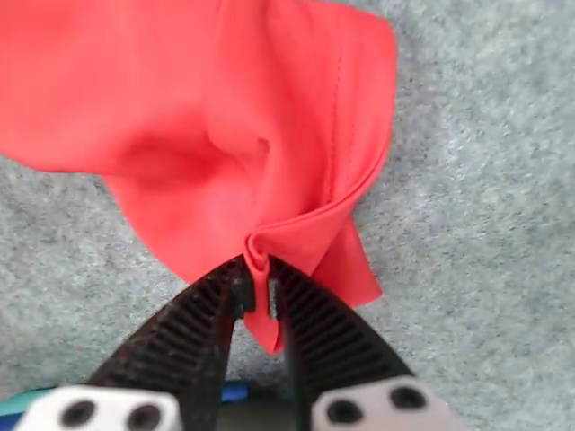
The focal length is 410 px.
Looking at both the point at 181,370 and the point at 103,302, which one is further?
the point at 103,302

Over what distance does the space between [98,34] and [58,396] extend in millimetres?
112

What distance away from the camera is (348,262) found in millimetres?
162

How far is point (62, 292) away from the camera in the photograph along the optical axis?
19.1 cm

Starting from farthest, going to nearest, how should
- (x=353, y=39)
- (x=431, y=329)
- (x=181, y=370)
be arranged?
(x=431, y=329) → (x=353, y=39) → (x=181, y=370)

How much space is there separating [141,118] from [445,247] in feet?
0.41

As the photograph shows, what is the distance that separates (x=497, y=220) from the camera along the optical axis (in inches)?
6.30

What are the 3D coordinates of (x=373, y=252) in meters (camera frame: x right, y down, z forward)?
(0.038, 0.018, 0.169)

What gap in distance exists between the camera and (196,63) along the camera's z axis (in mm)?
133

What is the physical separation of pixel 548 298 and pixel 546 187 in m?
0.05

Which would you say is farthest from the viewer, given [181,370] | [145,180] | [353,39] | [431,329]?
[431,329]

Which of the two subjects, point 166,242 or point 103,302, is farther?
point 103,302

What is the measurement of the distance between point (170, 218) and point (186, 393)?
0.09 m

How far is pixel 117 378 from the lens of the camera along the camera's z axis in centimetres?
8.3

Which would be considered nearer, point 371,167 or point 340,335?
point 340,335

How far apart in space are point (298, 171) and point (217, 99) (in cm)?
3.6

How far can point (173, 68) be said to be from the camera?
134mm

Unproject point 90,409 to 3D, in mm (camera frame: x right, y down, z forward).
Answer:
(-34, 36, 74)

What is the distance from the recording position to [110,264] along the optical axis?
18.2cm

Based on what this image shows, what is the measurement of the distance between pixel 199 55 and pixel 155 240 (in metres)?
0.07

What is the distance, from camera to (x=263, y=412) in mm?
196

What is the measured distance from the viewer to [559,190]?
153mm

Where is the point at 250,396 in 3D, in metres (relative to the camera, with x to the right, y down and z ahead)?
(-0.017, 0.097, 0.213)
